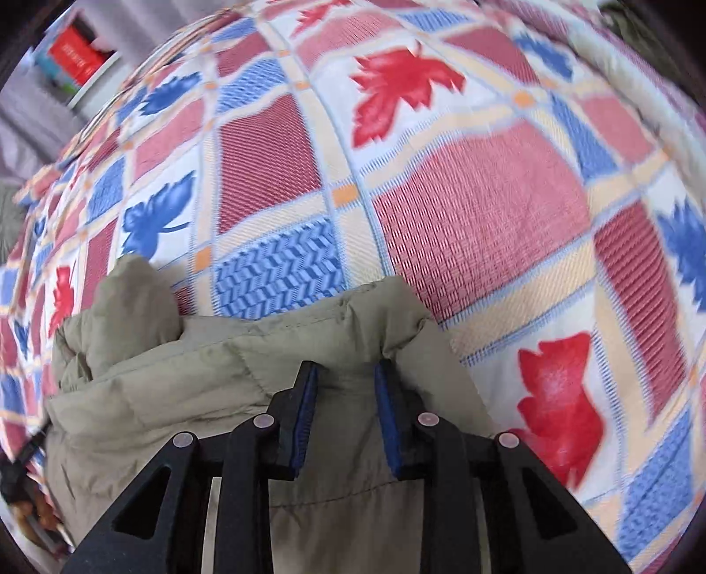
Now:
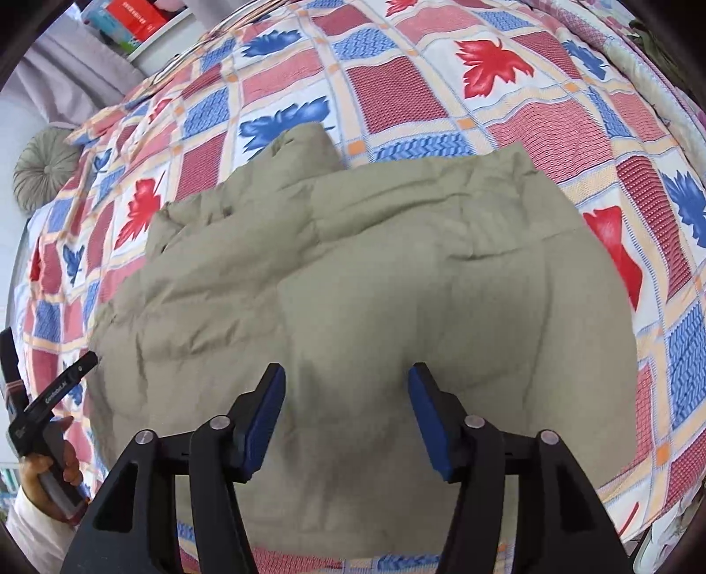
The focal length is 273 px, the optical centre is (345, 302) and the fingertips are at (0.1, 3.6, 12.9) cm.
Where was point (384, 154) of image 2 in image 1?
[225, 273]
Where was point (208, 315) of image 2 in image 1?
[96, 471]
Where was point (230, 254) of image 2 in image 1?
[94, 432]
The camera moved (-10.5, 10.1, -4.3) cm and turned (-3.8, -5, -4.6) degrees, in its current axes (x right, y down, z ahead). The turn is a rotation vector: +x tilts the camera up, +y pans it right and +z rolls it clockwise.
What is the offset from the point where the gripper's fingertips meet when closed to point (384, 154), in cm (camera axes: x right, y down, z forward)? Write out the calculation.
Match in image 1: (225, 273)
Lens distortion: too large to triangulate
Estimated depth ~ 23.4 cm
Right of the camera ~ 3.8 cm
Down from the camera ~ -14.3 cm
Offset = (right, down, depth) - fingertips = (3.8, -14.3, 23.4) - (0.1, 3.6, 12.9) = (3.7, -17.9, 10.5) cm
Between the fingers? no
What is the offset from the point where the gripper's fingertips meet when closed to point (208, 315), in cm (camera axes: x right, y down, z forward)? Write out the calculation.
Match in image 1: (96, 471)
Lens distortion: too large to triangulate
Estimated depth ~ 17.3 cm
Right of the camera ~ -9.5 cm
Down from the camera ~ 0.9 cm
Offset = (right, down, depth) - fingertips = (-9.5, 0.9, 17.3) - (0.1, 3.6, 12.9) = (-9.6, -2.7, 4.4) cm
Between the fingers? no
